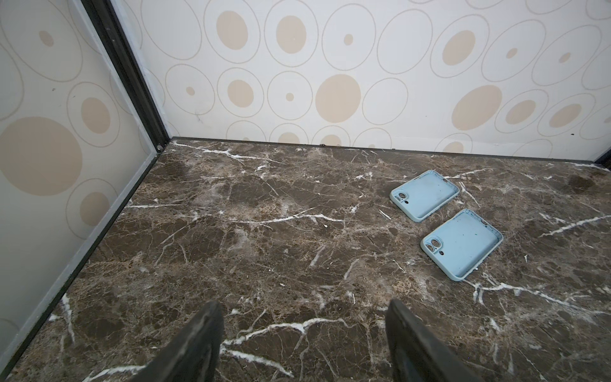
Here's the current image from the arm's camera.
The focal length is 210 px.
Q1. how far do the fingers have to go forward to get to the phone case near (463, 240)
Answer in a sentence.
A1. Along where the gripper points, the separation between its tips and the phone case near (463, 240) is 233 mm.

Q2. How much left-right adjustment before the fingers are lined up with the phone case near (463, 240)? Answer in a sentence.
A2. Measured sideways from the fingers, the position of the phone case near (463, 240) is 286 mm to the right.

